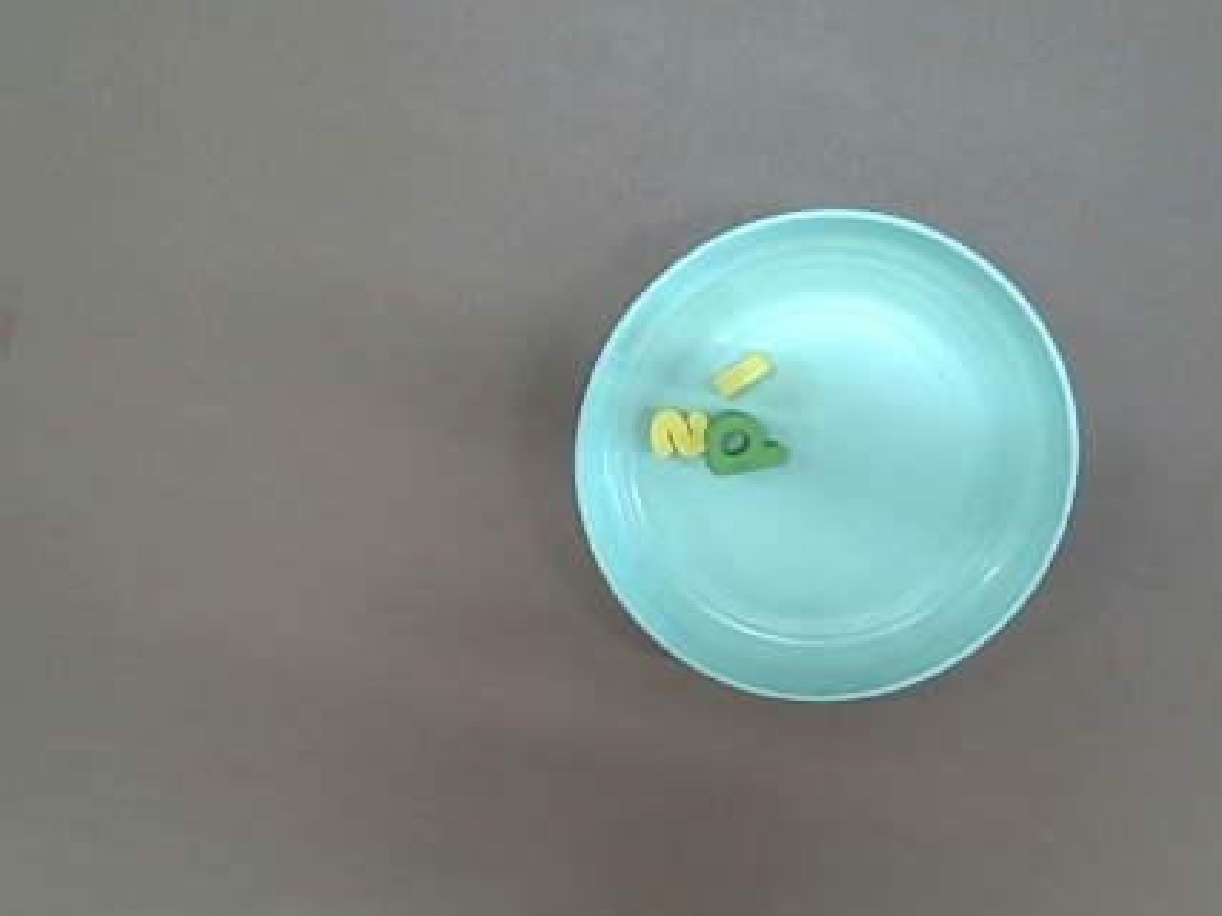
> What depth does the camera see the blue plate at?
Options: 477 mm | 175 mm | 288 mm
477 mm
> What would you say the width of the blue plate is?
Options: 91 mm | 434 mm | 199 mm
199 mm
